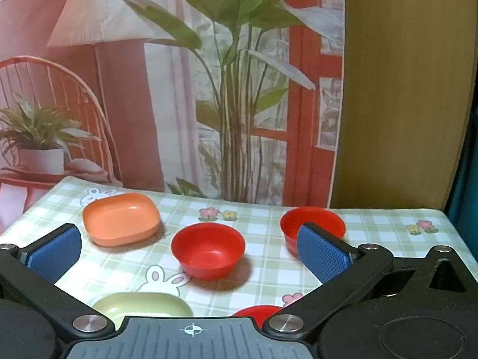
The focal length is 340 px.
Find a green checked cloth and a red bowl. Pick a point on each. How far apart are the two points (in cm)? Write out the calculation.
Green checked cloth: at (275, 277), depth ≈ 49.8 cm
Red bowl: at (208, 249), depth ≈ 55.5 cm
Difference across the image ≈ 11.1 cm
Depth difference = 55.5 − 49.8 = 5.7 cm
Distance = √(difference across the image² + depth difference²) = √(11.1² + 5.7²) = 12.5 cm
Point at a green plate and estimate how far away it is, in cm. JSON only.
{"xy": [116, 305], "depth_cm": 42.7}
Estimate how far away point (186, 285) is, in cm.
49.2
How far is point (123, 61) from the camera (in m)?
0.663
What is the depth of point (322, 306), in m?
0.061
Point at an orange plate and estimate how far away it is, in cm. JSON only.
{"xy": [123, 218], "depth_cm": 65.5}
